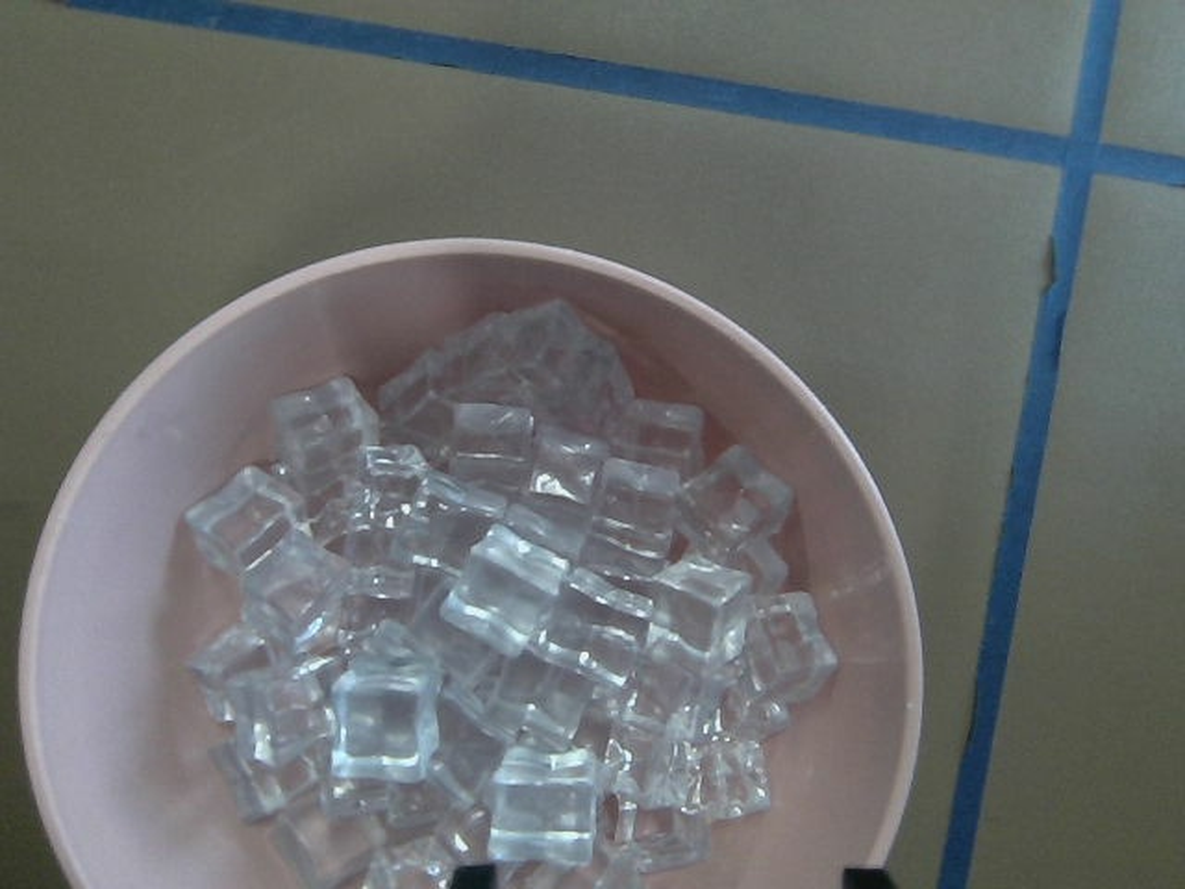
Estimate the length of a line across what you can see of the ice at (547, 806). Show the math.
Actual size ≈ 2.7 cm
Endpoints: (490, 804), (594, 808)
Apparent size = √((594 - 490)² + (808 - 804)²) = 104 px
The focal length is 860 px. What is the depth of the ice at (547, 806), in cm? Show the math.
Depth = focal length × actual size / apparent size = 860 × 2.7 / 104 = 22.3 cm
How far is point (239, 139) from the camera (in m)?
0.281
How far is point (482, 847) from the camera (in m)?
0.238
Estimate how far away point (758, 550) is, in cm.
23.3
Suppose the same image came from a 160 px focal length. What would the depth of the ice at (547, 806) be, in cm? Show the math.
Depth = focal length × actual size / apparent size = 160 × 2.7 / 104 = 4.2 cm
